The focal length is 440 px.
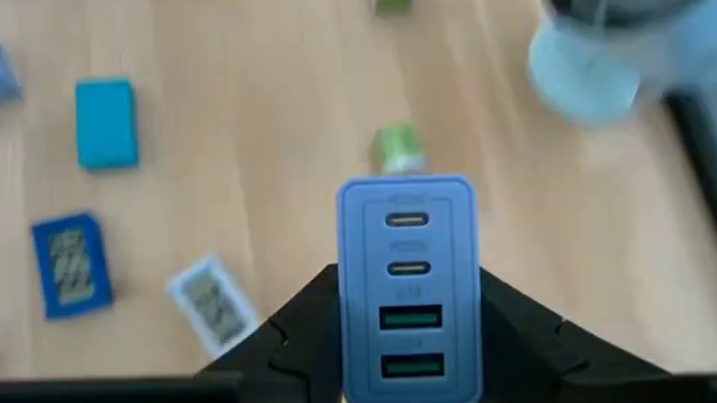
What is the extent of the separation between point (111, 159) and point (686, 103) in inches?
18.50

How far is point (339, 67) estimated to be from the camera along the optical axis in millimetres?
361

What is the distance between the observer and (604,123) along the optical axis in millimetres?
383

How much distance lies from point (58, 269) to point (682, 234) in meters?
0.471

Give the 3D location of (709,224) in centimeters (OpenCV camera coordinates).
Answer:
(30.2, 2.0, 37.4)

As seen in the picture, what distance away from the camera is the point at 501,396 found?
0.078 metres

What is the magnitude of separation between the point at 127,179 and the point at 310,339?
0.291 metres

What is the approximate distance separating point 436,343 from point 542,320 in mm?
21

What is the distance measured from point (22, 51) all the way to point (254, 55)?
0.540 ft

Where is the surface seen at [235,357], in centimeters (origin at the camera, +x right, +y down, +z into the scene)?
(-1.7, 2.2, 6.2)

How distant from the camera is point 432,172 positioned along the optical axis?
13.73 inches

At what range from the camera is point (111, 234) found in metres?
0.301

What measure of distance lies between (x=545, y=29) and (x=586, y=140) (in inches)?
4.16

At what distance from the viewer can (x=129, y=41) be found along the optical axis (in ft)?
1.114

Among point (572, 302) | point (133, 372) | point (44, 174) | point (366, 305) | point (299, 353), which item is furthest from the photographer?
point (572, 302)

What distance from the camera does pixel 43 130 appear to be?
1.025 ft

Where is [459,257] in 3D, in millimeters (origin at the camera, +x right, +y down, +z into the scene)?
(20, 11, 86)

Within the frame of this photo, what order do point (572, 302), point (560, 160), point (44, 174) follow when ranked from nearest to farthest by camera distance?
point (44, 174) → point (572, 302) → point (560, 160)

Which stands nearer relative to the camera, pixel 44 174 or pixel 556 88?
pixel 44 174

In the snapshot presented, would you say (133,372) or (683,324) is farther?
(683,324)

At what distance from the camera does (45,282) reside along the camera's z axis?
0.275 metres

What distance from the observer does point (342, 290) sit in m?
0.087

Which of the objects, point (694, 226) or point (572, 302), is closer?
point (572, 302)
